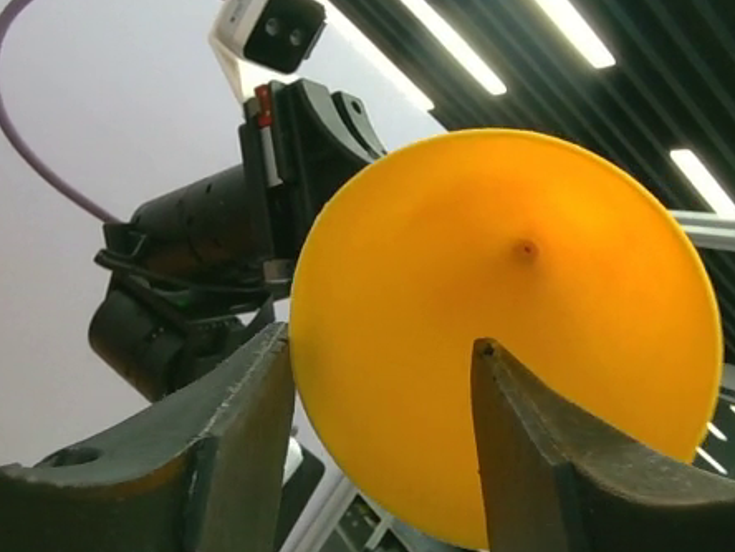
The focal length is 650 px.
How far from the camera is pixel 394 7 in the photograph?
2995mm

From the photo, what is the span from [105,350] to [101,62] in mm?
516

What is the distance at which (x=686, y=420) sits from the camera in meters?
0.142

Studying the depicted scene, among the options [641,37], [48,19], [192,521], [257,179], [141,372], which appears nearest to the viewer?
[192,521]

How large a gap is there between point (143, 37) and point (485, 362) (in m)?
0.789

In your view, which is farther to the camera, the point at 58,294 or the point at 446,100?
the point at 446,100

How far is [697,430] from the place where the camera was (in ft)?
0.463

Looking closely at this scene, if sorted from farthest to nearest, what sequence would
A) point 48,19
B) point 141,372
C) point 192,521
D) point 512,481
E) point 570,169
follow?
1. point 48,19
2. point 141,372
3. point 570,169
4. point 512,481
5. point 192,521

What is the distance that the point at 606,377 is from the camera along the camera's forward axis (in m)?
0.153

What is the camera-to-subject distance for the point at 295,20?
324 mm

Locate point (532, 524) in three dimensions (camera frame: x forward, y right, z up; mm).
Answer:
(85, 22, -33)

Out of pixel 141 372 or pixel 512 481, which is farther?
pixel 141 372

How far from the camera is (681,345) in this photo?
145mm

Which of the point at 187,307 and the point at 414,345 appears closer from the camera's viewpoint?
the point at 414,345

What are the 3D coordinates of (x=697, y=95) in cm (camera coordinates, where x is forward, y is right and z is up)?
(232.1, 121.6, 66.4)

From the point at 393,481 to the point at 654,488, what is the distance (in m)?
0.088

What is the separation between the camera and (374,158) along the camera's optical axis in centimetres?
31.6

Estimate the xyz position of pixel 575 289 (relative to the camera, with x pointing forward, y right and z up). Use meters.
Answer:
(0.156, 0.051, -0.003)

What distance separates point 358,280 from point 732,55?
2.307 m

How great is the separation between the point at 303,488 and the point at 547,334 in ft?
1.518

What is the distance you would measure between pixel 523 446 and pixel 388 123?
87.4cm

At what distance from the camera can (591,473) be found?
71mm

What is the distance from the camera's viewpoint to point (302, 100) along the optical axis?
0.301 metres
